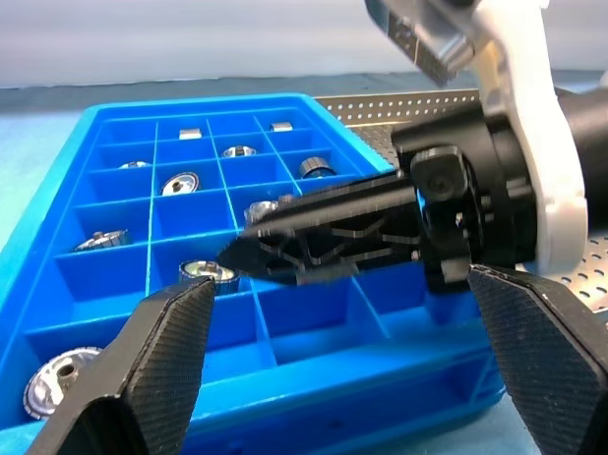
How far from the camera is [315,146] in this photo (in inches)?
14.28

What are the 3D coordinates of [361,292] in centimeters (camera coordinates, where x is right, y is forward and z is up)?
(3.0, 20.3, -3.4)

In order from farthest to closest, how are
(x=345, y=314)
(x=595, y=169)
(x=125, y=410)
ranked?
(x=345, y=314) > (x=595, y=169) > (x=125, y=410)

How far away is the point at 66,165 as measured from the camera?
0.26 metres

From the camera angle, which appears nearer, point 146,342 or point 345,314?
point 146,342

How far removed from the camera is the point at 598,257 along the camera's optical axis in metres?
0.31

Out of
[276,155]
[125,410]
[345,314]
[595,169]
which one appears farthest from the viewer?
[276,155]

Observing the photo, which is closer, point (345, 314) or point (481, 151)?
point (481, 151)

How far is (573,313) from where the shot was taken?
2.72 inches

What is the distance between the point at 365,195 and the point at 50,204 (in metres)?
0.19

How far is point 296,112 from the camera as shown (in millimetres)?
402

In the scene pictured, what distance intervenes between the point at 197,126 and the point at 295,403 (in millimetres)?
321

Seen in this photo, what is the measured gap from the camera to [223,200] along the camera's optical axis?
27.5 cm

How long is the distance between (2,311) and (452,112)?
0.19 m

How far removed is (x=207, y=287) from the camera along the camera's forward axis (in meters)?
0.10

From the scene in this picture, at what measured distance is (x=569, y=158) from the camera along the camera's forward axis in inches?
4.10

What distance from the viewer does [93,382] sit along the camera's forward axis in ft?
0.20

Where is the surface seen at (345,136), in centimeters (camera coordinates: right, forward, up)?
(3.4, 31.2, 7.3)

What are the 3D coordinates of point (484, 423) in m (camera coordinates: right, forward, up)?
(0.093, 0.196, -0.101)

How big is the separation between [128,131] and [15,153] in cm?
16.3

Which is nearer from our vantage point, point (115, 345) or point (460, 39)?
point (115, 345)

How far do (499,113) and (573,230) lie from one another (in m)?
0.04

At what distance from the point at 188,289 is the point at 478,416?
0.18 meters
